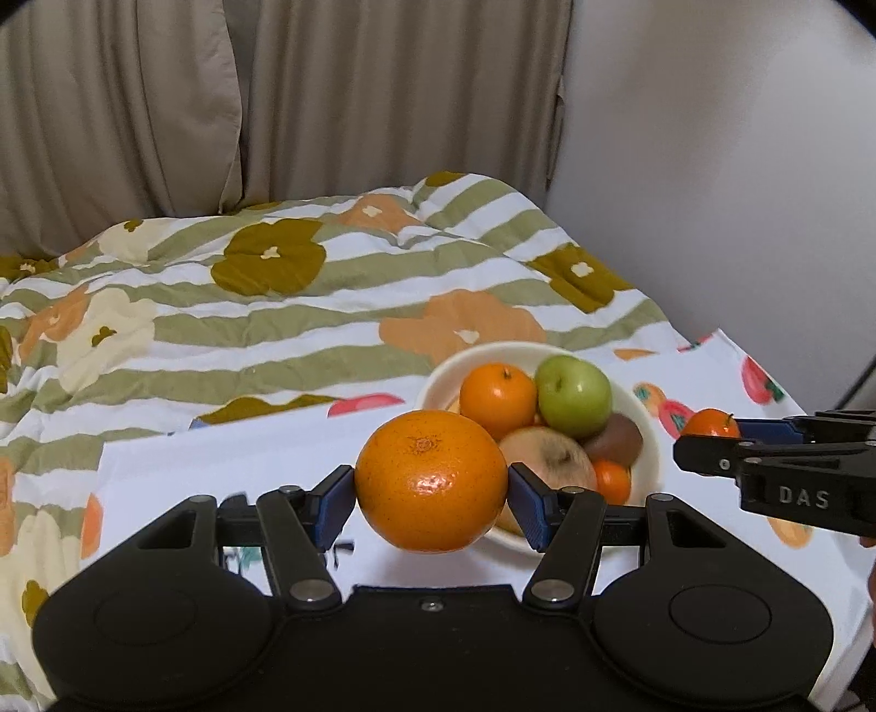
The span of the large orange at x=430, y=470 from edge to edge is 5.4 centimeters.
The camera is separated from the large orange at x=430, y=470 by 13.2 centimeters.
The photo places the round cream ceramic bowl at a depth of 32.2 centimeters.
